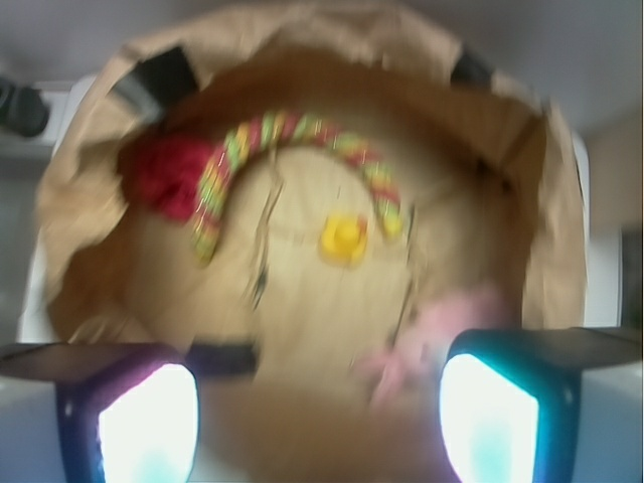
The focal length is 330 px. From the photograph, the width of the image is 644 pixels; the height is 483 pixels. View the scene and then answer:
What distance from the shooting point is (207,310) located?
0.229 meters

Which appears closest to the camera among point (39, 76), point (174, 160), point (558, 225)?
point (558, 225)

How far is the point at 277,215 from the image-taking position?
24.2 centimetres

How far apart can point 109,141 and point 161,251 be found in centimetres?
10.0

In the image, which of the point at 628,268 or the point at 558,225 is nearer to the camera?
the point at 558,225

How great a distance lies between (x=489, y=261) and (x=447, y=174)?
7.1 cm

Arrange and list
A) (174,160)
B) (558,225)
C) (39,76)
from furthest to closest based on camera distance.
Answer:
(39,76) > (174,160) > (558,225)

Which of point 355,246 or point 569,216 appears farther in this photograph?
point 355,246

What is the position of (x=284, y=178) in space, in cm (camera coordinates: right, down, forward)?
(-1.6, -5.0, 24.5)

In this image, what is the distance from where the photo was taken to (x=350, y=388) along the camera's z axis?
8.85 inches

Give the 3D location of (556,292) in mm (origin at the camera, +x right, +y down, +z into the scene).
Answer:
(109, 20, 137)

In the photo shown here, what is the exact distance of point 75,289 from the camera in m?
0.129

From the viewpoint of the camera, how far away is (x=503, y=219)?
21.2cm

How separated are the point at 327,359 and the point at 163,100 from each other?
0.184 m

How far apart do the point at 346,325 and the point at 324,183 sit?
0.340 ft

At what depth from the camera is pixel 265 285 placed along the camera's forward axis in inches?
9.23

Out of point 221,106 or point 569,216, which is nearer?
point 569,216

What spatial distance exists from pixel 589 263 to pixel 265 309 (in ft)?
0.827

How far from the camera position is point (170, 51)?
5.62 inches

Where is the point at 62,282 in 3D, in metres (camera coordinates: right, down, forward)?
(-0.090, 0.013, 0.117)

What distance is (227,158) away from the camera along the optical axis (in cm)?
20.7

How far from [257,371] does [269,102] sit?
0.184m

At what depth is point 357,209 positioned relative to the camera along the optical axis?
242 millimetres
